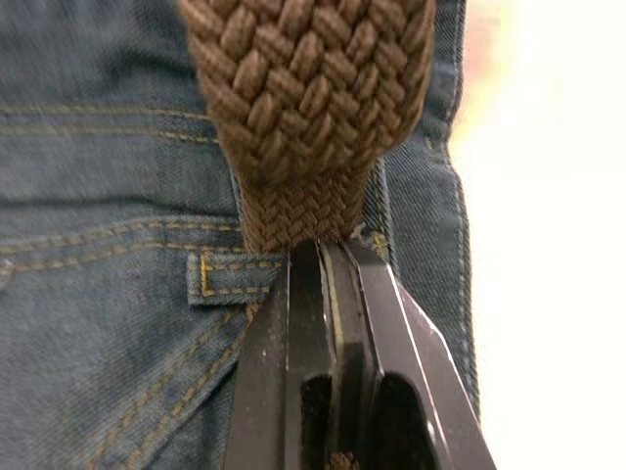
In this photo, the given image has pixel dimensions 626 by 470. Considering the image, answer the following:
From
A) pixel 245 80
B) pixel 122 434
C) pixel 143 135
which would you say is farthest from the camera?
pixel 143 135

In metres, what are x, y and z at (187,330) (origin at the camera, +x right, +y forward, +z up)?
(-0.029, 0.091, -0.022)

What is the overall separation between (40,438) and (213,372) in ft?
0.118

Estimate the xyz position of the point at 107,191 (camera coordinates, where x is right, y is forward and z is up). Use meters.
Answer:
(-0.051, 0.096, 0.011)

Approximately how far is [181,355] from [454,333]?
0.071 m

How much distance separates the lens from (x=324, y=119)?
0.062 m

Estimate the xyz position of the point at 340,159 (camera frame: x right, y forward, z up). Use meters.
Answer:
(0.005, 0.068, 0.014)

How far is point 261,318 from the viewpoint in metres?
0.065

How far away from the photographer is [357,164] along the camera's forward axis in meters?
0.071

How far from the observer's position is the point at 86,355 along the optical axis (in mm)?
88

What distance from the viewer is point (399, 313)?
6.4 cm

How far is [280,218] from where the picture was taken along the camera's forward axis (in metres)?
0.088

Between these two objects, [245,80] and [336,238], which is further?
[336,238]

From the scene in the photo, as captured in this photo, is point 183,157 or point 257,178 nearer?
point 257,178

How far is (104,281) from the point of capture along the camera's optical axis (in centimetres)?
9.3

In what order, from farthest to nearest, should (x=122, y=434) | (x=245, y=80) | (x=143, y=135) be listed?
(x=143, y=135) → (x=122, y=434) → (x=245, y=80)

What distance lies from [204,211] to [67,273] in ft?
0.119

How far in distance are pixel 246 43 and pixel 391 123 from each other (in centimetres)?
2.6

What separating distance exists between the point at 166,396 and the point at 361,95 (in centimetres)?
7.5

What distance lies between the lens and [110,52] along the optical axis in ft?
0.329

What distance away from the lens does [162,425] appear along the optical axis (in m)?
0.083
